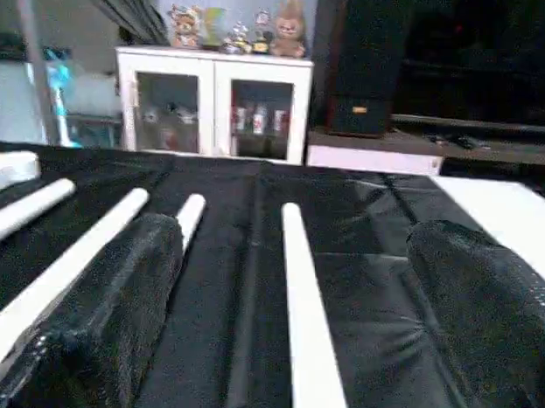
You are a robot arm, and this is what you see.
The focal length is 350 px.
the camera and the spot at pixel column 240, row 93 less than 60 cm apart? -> no
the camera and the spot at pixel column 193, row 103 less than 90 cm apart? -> no
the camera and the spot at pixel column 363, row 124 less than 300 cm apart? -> yes
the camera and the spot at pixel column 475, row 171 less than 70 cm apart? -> no
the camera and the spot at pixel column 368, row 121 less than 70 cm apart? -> no
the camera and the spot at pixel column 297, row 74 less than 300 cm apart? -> yes
